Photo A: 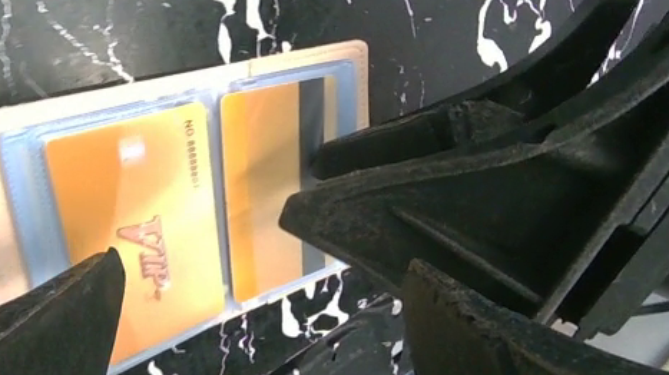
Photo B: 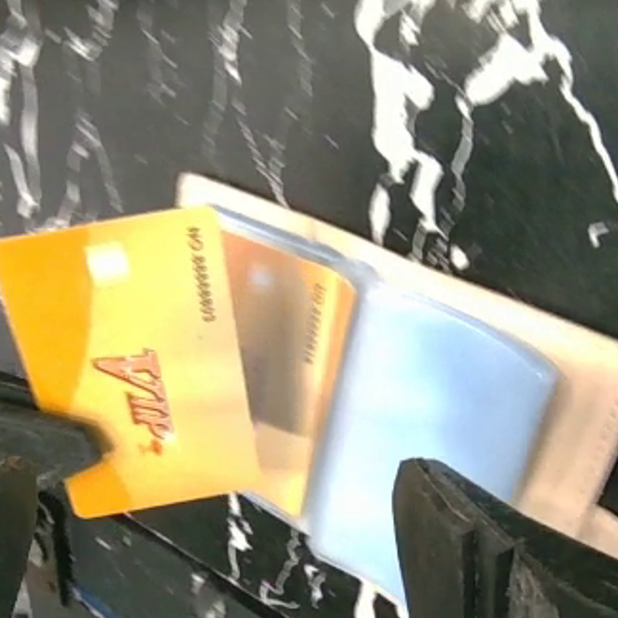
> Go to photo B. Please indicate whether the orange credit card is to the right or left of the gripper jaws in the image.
Left.
